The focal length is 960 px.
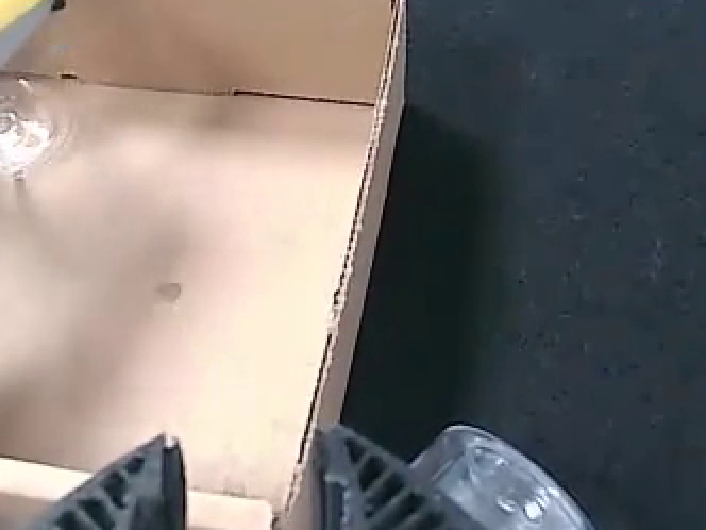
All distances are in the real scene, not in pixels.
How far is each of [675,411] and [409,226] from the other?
80mm

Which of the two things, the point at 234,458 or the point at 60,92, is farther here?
the point at 60,92

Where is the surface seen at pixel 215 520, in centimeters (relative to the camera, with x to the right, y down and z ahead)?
(-2.3, 4.3, 15.8)

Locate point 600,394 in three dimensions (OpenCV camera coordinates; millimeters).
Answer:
(57, 30, 228)

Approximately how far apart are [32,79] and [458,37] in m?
0.13

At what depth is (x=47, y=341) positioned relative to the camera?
0.25m

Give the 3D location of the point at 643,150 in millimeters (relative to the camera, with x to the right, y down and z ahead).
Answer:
(76, -30, 266)

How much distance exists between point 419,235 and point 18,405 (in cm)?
11.2

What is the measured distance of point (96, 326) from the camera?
0.25 metres

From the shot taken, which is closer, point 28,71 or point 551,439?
point 551,439

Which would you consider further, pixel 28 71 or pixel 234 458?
pixel 28 71

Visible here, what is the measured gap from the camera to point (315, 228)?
25.8 cm

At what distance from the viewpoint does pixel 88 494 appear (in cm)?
11.5

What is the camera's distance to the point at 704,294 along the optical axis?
0.787 feet

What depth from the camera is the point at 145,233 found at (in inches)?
10.32

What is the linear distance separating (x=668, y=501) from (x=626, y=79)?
0.12 metres

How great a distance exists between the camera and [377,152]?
227 mm

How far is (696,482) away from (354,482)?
0.403 ft

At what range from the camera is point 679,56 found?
11.14 inches

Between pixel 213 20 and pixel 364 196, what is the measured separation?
0.08 m

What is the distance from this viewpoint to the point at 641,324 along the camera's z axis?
0.24m
